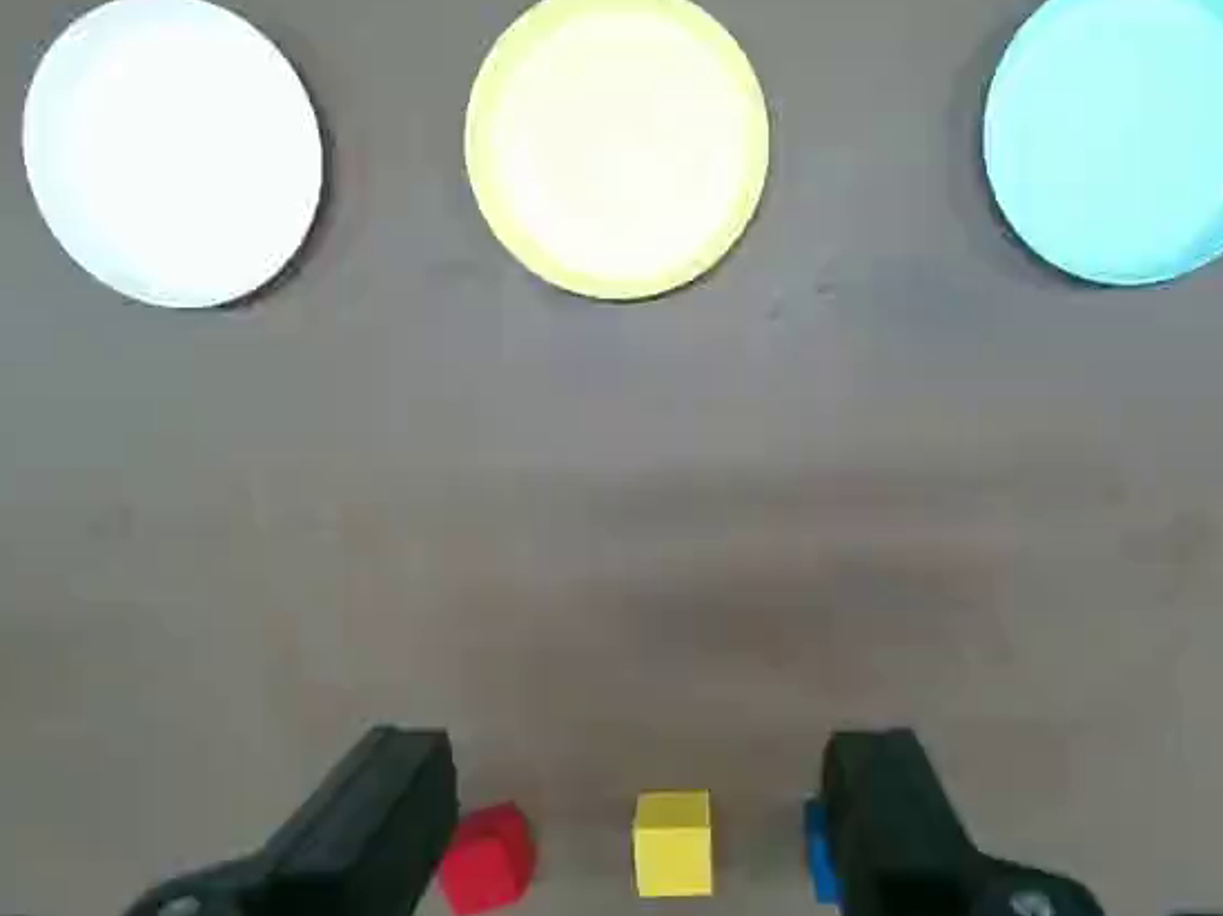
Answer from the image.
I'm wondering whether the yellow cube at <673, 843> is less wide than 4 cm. Nope.
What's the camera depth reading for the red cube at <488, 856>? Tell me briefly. The red cube at <488, 856> sits about 56 cm away.
